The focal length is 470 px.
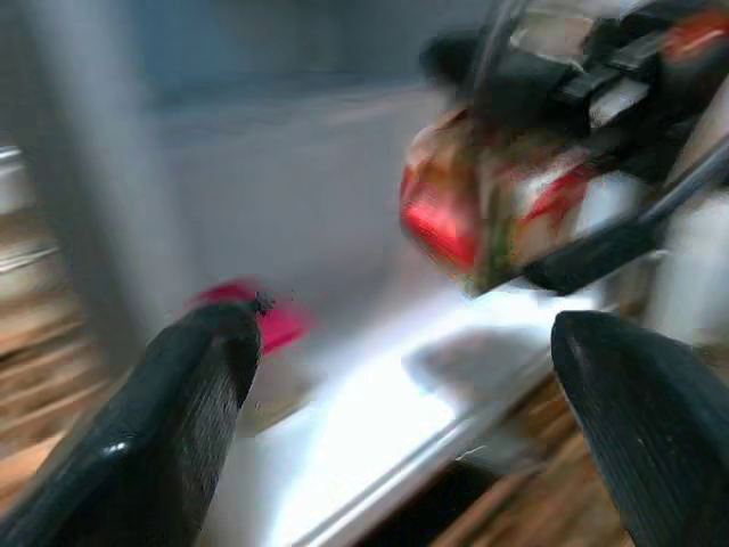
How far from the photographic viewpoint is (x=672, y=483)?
6.4 centimetres

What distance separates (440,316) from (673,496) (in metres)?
0.377

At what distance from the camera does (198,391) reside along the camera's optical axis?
7.0 cm

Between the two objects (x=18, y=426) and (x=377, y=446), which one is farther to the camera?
(x=18, y=426)

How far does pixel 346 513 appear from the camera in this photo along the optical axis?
0.275 m

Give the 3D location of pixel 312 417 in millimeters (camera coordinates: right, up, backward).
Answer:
(-41, -106, -338)

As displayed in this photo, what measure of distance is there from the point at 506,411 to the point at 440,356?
0.068 m

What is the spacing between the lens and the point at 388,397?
0.352 metres

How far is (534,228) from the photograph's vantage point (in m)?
0.216

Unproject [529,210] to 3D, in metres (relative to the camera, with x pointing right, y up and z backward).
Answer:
(0.073, 0.029, -0.209)

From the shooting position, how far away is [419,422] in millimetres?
330

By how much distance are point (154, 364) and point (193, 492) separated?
0.068 feet

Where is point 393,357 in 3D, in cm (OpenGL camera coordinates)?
(2.2, -7.1, -39.3)

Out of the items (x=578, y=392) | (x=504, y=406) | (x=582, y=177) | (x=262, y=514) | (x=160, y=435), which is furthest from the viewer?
(x=504, y=406)

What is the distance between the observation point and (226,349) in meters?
0.081

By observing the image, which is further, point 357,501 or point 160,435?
point 357,501

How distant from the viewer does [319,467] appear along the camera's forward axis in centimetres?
30.0

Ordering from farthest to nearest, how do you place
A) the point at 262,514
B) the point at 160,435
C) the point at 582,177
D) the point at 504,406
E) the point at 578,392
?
the point at 504,406
the point at 262,514
the point at 582,177
the point at 578,392
the point at 160,435

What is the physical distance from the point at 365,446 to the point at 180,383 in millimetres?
268

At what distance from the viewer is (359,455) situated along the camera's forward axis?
0.307m

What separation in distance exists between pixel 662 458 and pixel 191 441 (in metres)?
0.069
